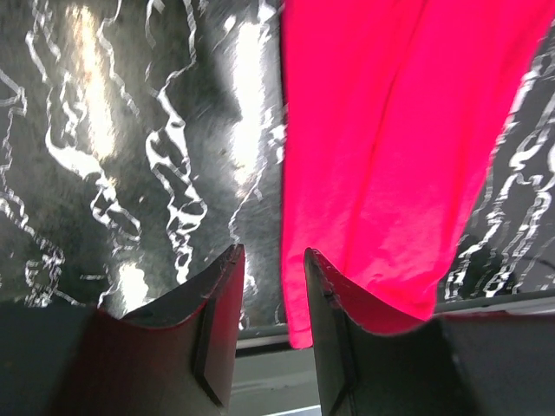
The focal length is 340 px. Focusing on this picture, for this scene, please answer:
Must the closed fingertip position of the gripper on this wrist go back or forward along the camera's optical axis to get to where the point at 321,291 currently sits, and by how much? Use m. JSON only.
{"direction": "back", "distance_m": 0.043}

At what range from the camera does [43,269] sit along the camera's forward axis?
23.9 centimetres

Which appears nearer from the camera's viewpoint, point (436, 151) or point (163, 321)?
point (163, 321)

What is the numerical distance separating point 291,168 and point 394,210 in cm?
9.9

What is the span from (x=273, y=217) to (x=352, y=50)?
5.03 inches

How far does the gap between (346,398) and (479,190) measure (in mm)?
271

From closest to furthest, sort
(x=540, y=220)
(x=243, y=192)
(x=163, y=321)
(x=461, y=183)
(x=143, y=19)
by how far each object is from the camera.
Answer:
(x=163, y=321)
(x=143, y=19)
(x=243, y=192)
(x=461, y=183)
(x=540, y=220)

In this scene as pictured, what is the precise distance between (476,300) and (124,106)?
1.368ft

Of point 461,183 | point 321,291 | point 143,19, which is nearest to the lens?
point 321,291

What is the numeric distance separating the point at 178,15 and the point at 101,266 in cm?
18.0

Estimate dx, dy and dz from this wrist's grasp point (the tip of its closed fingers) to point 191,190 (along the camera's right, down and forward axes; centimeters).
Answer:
(-5.9, -3.4, 8.4)

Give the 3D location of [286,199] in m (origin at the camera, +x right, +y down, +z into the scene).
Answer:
(0.006, -0.008, 0.248)

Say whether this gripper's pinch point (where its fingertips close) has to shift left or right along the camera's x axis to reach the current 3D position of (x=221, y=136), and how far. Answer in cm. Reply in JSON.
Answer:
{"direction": "left", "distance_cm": 3.5}

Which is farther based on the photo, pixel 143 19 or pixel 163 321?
pixel 143 19

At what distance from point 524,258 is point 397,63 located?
297 millimetres

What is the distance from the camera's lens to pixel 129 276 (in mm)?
260

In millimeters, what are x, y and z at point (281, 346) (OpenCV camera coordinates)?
(3, 143, 356)

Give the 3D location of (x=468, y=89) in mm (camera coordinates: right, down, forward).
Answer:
(130, -83, 229)

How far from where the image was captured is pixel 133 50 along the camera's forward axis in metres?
0.181

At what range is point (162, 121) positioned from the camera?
20.4 centimetres

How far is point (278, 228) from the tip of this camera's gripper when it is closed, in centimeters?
12.1

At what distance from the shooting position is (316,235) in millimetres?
274

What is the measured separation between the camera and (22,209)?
0.697 feet

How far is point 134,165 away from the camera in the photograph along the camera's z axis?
0.703 feet

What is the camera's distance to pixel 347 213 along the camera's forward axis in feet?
0.880

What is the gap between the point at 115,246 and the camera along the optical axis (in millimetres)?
243

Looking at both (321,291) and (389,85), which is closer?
(321,291)
